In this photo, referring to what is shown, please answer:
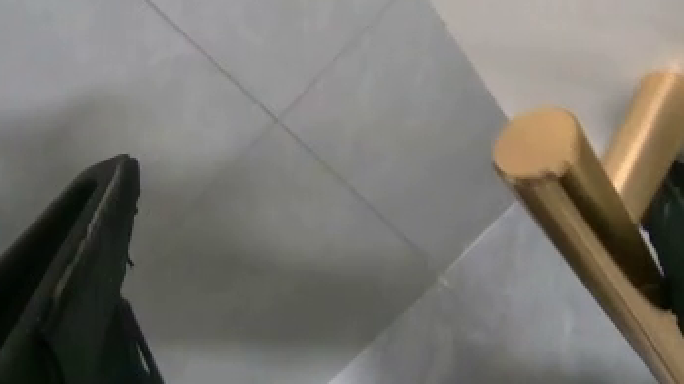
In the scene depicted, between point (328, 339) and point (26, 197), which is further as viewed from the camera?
point (328, 339)

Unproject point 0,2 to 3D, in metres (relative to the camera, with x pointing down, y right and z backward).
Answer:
(-0.147, -0.265, -0.495)

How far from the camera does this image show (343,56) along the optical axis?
62.7cm

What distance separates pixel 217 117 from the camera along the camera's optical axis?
0.631 metres

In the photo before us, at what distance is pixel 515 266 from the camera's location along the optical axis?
2.903ft

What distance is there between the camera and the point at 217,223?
2.353ft

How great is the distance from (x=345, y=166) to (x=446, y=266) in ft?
0.930

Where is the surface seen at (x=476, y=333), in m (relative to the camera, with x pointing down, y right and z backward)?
(0.193, 0.182, -0.874)

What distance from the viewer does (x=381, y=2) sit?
0.600m

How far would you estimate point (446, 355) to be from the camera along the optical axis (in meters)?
0.883

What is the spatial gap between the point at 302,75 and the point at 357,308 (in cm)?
40.9

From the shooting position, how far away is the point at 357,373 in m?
0.953

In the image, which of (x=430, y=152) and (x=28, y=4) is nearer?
(x=28, y=4)

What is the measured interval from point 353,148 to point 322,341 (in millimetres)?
327

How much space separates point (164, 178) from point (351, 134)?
209 mm

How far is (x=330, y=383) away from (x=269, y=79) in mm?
538

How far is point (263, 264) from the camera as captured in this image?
2.585 feet

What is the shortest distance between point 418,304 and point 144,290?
0.407 m

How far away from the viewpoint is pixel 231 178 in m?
0.686

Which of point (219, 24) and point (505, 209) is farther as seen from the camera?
point (505, 209)

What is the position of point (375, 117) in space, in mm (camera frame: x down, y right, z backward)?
(-83, 37, -708)
